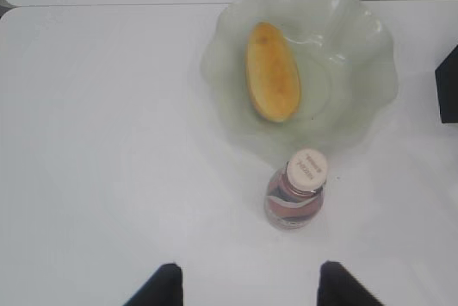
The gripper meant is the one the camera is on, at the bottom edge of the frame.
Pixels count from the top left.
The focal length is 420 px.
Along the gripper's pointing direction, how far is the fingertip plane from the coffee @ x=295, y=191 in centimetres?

22.1 cm

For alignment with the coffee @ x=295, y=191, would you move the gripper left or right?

right

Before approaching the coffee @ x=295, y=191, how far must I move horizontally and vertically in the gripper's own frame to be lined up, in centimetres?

4.0 cm to the right; 6.0 cm down

